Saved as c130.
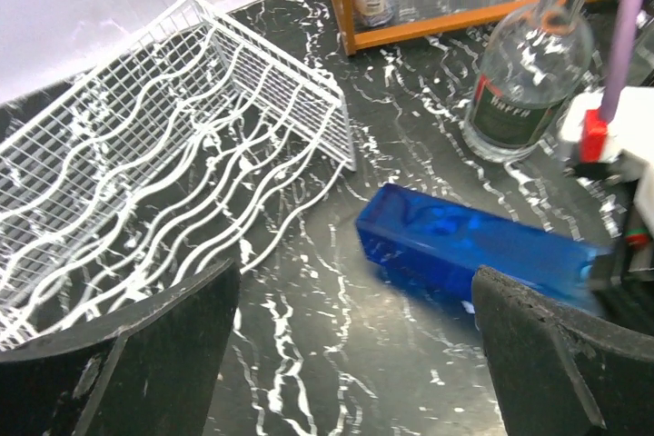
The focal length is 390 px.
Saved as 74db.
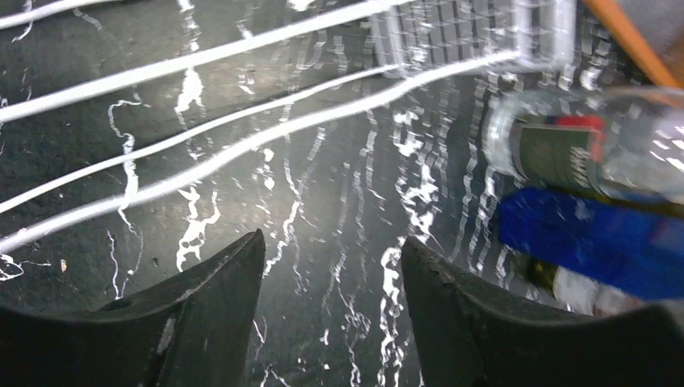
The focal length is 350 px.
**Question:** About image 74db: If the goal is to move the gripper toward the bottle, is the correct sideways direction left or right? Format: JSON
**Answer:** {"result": "right"}

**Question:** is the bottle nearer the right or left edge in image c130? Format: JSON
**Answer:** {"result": "right"}

